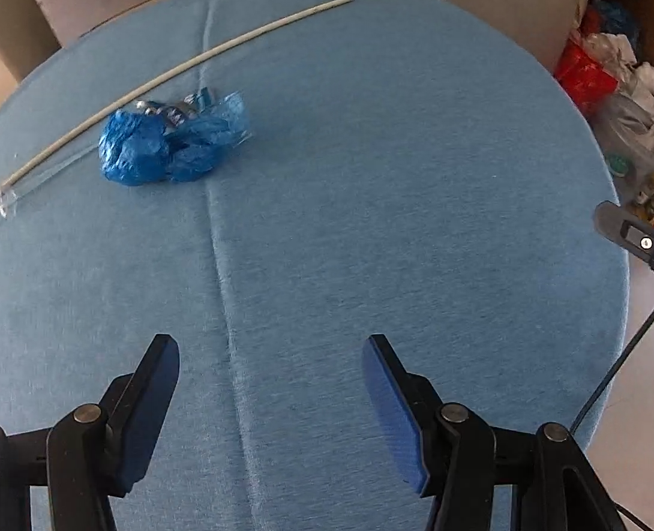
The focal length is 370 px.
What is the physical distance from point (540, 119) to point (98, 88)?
0.531 meters

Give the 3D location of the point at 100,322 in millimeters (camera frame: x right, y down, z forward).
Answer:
(-170, 46, 239)

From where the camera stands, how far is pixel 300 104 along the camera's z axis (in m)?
0.329

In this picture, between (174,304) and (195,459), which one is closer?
(195,459)

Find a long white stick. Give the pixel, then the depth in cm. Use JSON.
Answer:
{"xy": [171, 74], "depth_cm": 35.8}

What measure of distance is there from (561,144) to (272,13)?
0.400m

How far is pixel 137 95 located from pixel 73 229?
0.181m

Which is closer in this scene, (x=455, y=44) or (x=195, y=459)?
(x=195, y=459)

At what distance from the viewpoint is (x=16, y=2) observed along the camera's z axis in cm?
53.2

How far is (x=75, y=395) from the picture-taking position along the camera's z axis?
0.702 ft

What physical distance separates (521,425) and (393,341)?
11.2 centimetres

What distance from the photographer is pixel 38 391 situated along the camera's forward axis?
212 millimetres

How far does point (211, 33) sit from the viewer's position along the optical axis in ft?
1.307

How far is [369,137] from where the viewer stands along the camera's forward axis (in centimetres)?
31.0

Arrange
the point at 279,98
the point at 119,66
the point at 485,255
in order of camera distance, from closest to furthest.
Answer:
the point at 485,255, the point at 279,98, the point at 119,66

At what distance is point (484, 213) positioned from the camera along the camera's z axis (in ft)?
0.904

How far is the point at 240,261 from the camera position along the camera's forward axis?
26.0 centimetres

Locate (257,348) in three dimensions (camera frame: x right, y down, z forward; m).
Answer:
(-0.044, 0.055, 0.234)
